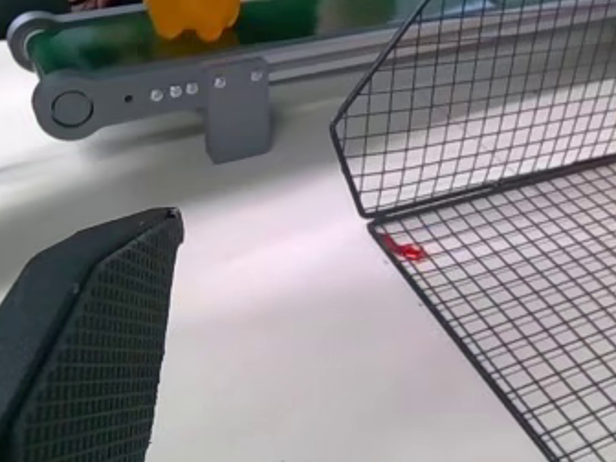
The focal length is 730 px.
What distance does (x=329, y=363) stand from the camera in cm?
33.5

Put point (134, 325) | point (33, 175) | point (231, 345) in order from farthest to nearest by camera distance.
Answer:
1. point (33, 175)
2. point (231, 345)
3. point (134, 325)

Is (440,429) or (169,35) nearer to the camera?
(440,429)

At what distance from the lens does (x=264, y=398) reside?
12.58 inches

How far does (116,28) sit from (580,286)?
1.055ft

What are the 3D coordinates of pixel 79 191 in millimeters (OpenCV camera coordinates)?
(-140, -25, 456)

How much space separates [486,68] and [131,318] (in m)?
0.511

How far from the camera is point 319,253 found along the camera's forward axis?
1.317 feet

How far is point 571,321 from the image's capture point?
1.167 feet

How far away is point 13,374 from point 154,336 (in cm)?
2.7

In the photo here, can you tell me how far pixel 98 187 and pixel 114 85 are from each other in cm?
7.9

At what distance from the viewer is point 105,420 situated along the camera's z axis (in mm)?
77

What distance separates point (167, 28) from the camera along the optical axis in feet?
1.488

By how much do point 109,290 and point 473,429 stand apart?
0.255 metres

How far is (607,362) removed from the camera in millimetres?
335

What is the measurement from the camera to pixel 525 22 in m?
0.535

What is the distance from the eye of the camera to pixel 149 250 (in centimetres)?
9.0

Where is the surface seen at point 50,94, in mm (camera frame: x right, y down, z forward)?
(-136, -73, 391)

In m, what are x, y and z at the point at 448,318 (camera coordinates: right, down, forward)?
(0.070, 0.043, 0.359)

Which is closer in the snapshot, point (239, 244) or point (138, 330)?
point (138, 330)

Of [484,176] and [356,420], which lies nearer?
[356,420]

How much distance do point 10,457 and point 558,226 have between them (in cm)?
39.9

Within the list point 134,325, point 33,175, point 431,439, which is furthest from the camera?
point 33,175
